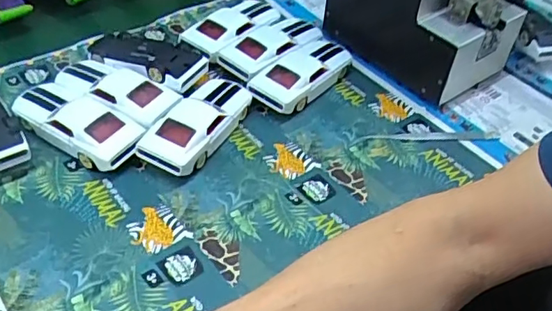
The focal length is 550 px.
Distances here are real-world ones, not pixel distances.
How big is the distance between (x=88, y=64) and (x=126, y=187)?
0.17 metres

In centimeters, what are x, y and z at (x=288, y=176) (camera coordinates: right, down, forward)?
(1.1, 1.9, 50.8)

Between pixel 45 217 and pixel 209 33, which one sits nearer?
pixel 45 217

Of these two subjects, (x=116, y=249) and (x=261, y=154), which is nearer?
(x=116, y=249)

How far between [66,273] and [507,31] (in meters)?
0.48

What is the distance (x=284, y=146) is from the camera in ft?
1.74

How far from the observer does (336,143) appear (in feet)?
1.77

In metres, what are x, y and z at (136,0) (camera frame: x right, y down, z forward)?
(-0.186, -0.206, 0.733)

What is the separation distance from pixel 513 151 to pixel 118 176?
1.260 feet

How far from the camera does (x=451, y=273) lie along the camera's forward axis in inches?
14.61

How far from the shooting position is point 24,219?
0.45 metres

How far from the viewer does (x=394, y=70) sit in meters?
0.60

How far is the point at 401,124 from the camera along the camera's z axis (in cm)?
56.4

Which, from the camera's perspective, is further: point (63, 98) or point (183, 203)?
point (63, 98)

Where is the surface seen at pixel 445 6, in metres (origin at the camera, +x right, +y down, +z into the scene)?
(0.172, -0.151, 0.558)

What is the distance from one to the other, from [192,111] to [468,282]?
0.28m

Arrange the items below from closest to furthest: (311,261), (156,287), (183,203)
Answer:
(311,261), (156,287), (183,203)

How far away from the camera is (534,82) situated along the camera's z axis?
0.63 meters

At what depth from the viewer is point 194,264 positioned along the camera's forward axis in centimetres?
43.1

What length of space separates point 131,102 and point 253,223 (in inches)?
6.52

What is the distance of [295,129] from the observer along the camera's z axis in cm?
55.0

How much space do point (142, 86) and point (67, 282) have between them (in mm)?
203

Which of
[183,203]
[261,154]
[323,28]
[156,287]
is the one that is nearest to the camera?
[156,287]
